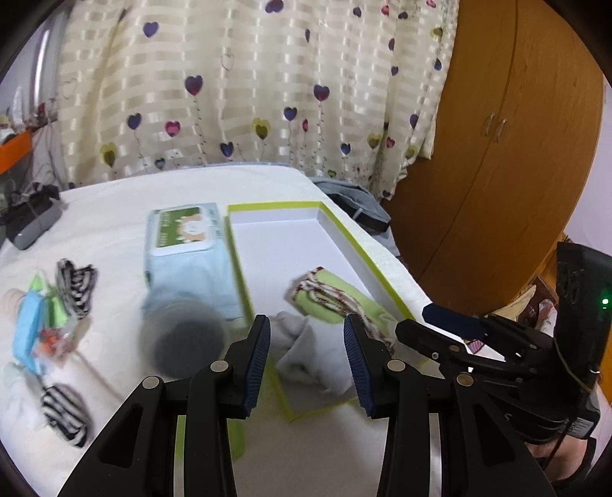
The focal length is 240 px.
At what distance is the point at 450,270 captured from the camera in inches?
34.10

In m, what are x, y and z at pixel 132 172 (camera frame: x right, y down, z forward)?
(-0.481, -0.241, 0.493)

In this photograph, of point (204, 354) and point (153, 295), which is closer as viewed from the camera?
point (204, 354)

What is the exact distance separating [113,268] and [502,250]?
41.04 inches

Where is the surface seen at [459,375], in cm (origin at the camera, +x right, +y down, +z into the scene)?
(5.5, 4.1, 6.3)

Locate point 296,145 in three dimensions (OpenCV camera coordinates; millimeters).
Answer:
(-31, -390, 736)

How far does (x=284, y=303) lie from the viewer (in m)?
0.247

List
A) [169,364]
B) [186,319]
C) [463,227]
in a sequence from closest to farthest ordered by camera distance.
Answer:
[169,364], [186,319], [463,227]

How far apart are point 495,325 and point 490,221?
2.505 feet

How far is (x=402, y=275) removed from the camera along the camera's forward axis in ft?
1.059

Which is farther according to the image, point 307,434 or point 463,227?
point 463,227

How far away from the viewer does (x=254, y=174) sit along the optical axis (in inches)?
19.05

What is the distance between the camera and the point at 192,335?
0.478 ft

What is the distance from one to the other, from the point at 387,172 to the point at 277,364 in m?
0.955

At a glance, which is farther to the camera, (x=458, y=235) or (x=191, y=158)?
(x=458, y=235)

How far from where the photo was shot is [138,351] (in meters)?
0.169

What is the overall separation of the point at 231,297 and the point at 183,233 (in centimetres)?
7.7

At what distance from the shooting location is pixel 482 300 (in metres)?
0.740

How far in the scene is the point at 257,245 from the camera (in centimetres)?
30.8

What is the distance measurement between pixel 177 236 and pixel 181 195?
8.99 inches

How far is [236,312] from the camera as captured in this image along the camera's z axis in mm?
196

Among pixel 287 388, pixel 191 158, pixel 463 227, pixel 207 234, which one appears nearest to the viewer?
pixel 287 388

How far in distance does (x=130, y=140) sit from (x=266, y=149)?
43.5cm
